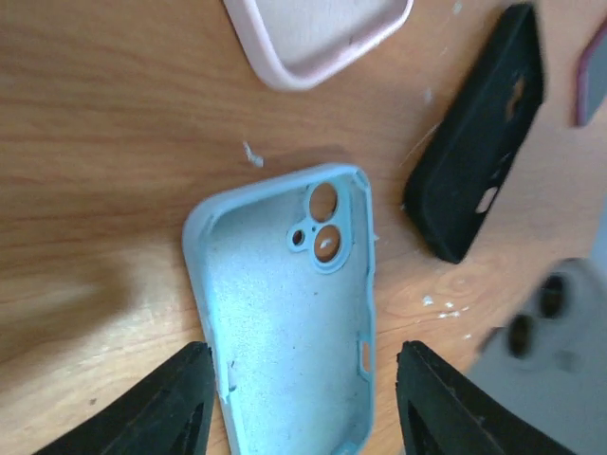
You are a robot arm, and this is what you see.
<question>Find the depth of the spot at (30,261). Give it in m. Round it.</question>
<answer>Estimated at 0.09 meters.</answer>
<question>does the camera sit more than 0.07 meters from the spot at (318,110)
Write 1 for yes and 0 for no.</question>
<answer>1</answer>
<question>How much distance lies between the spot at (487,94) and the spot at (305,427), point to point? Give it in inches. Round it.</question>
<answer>The distance is about 8 inches.</answer>
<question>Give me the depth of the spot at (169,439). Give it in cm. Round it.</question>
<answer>7 centimeters from the camera.</answer>
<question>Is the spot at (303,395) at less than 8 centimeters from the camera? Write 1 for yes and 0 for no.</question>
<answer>0</answer>
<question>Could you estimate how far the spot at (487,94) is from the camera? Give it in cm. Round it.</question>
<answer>Approximately 21 centimeters.</answer>
